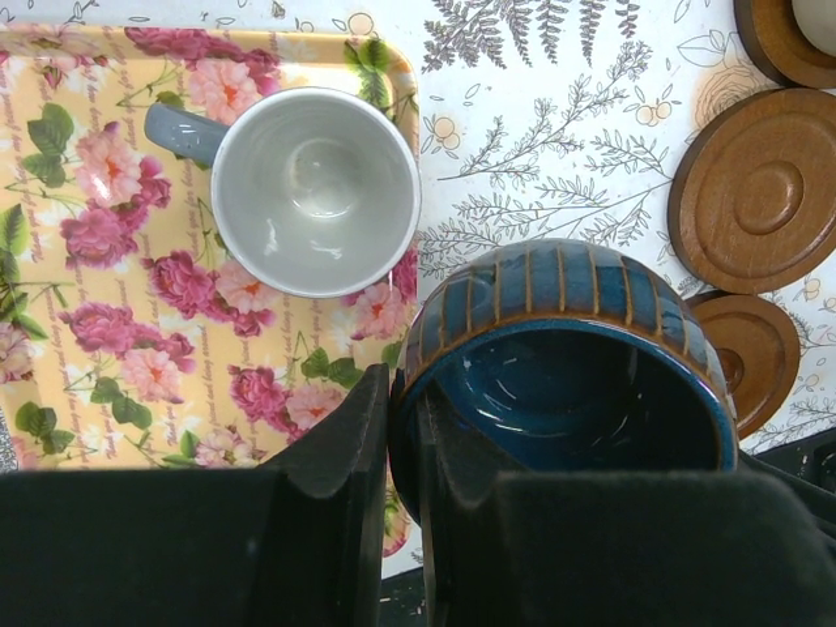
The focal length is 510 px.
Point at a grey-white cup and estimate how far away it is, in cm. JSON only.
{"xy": [318, 183], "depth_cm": 24.6}
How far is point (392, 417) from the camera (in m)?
0.121
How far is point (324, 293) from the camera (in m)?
0.180
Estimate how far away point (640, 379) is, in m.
0.144
